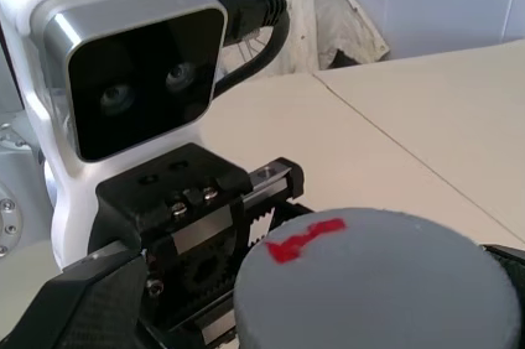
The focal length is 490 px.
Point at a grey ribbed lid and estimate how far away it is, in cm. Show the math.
Location: (378, 322)
Opposite edges: (237, 320), (519, 320)
Size in the image = 519 - 237 = 282 px
Real size ≈ 4.3 cm
Distance = focal length * real size / size in the image = 490 * 4.3 / 282 = 7.5 cm
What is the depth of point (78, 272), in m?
0.080
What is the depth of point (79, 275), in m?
0.079
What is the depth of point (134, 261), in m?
0.089
